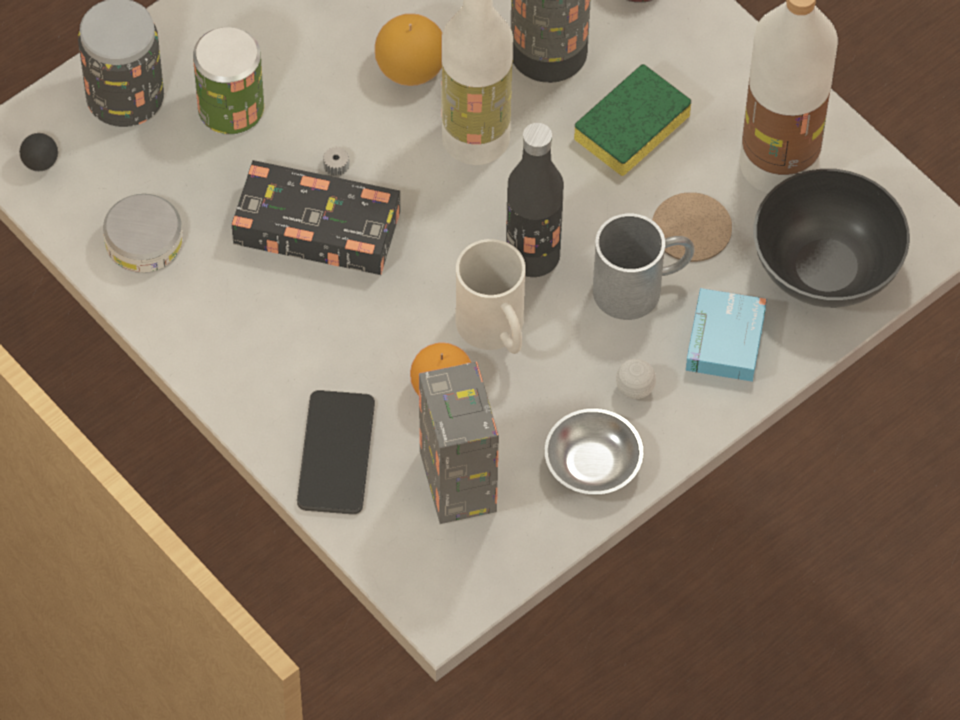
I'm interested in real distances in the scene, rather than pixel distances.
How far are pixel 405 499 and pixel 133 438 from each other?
3.394 ft

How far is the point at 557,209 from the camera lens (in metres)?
4.136

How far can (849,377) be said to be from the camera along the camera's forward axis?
5.110 m

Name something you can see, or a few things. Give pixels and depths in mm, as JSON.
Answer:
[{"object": "bowl", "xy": [831, 237], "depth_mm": 4255}, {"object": "can", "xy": [143, 233], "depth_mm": 4214}]

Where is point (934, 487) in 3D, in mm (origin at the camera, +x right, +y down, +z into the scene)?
(586, 164, 5027)

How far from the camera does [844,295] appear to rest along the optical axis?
4215 mm

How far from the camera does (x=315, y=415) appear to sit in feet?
13.550

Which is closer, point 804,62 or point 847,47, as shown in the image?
point 804,62

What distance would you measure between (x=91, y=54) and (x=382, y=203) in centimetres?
35.4

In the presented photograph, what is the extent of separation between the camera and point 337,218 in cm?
421.8

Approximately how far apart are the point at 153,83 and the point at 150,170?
9.6 cm

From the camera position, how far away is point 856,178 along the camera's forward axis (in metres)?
4.225

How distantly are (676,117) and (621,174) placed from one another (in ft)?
0.294

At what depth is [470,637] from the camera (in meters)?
4.006

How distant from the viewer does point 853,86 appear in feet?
17.548

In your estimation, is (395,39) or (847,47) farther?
(847,47)

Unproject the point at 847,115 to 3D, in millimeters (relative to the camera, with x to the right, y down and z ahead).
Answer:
(410, -272, 4344)
